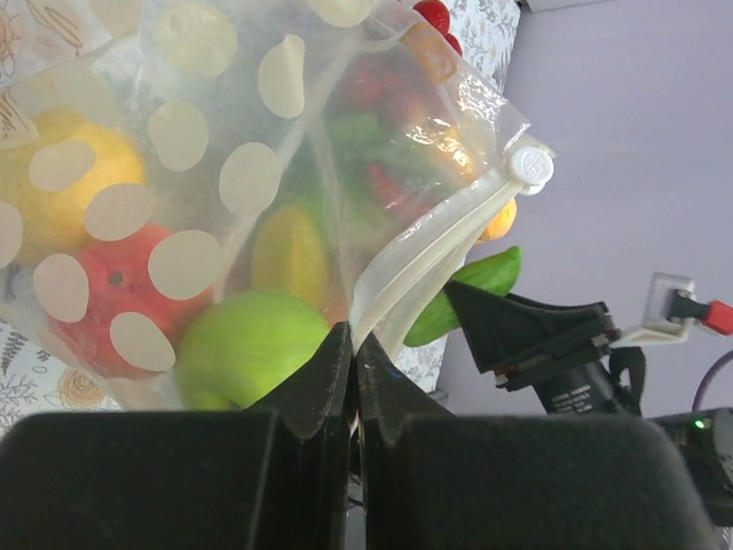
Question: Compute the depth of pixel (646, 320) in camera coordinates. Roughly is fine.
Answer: 32 cm.

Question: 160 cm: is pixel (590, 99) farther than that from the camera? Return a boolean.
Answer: False

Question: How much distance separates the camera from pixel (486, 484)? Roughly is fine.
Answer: 3 cm.

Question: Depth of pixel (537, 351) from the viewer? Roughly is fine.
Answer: 33 cm.

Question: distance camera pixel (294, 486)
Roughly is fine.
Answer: 4 cm.

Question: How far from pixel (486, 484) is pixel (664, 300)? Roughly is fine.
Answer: 35 cm.

